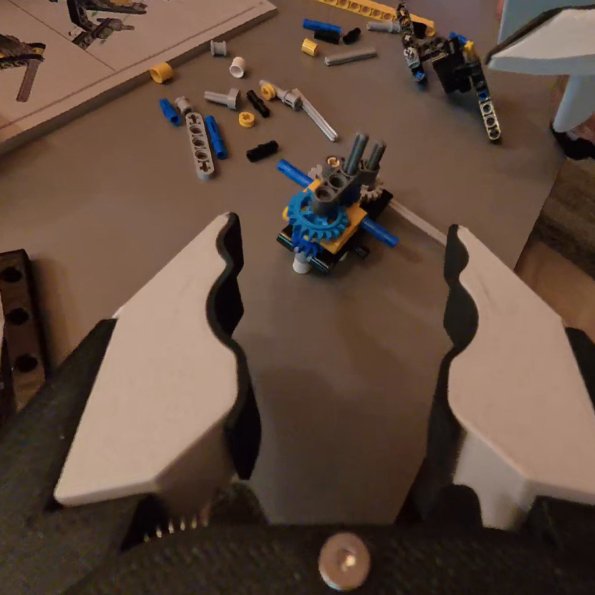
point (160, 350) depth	0.089 meters
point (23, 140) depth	0.188 meters
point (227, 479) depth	0.075 meters
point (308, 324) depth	0.170 meters
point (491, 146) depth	0.242 meters
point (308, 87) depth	0.238 meters
